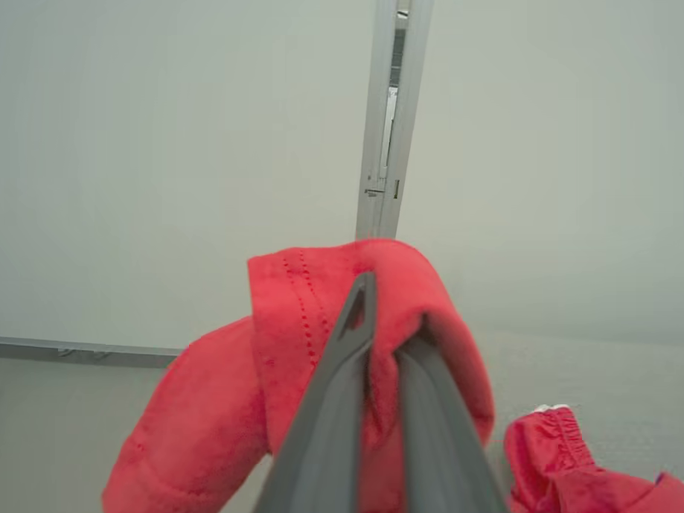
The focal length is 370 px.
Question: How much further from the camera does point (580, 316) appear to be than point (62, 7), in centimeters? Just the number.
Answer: 23.0

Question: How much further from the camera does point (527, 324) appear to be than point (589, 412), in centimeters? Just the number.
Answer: 43.3

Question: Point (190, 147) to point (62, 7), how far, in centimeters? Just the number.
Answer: 26.6

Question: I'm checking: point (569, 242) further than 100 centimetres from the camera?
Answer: No.

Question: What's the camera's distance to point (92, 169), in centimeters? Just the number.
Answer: 66.8

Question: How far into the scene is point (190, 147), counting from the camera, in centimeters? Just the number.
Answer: 65.0

